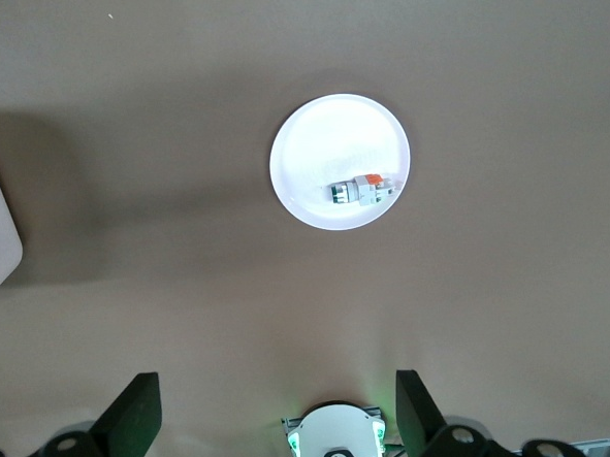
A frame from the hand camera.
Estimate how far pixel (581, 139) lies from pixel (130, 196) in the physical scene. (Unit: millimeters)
Close to 624 millimeters.
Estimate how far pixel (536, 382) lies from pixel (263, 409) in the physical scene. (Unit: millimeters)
Close to 515 millimeters.
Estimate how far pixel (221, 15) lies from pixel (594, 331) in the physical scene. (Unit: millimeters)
Close to 778 millimeters.
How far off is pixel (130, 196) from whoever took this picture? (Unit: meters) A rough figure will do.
Depth: 0.55 meters.
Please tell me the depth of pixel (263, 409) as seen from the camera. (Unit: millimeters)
Roughly 739 millimeters.
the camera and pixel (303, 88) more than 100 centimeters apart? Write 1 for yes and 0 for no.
0
